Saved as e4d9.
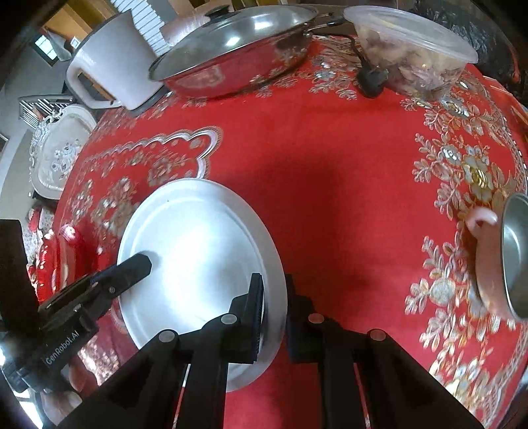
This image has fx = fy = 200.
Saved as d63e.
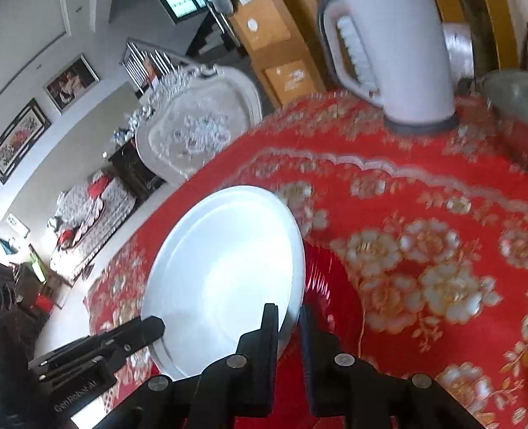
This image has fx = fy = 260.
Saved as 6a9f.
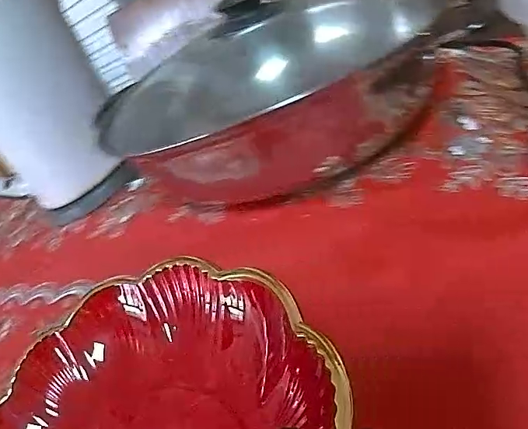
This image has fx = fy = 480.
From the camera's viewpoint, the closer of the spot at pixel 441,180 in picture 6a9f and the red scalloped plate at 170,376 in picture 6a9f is the red scalloped plate at 170,376 in picture 6a9f.
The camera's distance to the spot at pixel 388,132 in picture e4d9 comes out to 16.0 cm.
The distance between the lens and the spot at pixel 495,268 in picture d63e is 15.3 cm.
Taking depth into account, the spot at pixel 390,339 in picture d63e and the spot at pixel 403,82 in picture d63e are 34.3 cm apart.
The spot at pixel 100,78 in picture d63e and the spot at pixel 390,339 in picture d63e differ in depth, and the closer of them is the spot at pixel 390,339 in picture d63e.
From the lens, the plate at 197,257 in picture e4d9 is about 14.3 cm away.
